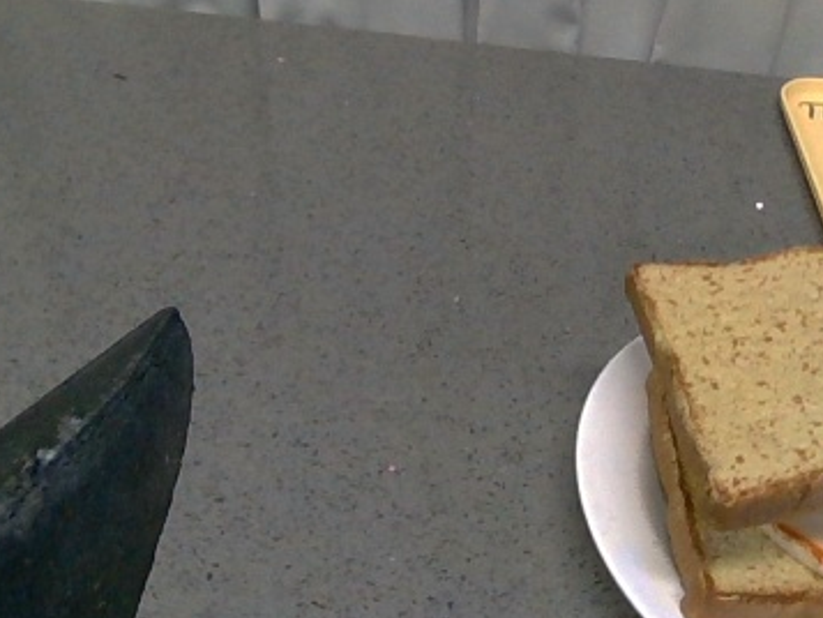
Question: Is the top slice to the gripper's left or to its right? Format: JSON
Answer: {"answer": "right"}

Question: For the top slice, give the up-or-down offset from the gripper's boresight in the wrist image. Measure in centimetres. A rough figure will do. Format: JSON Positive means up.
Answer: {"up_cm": -17}

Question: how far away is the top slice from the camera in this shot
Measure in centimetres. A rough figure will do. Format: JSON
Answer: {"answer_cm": 35}

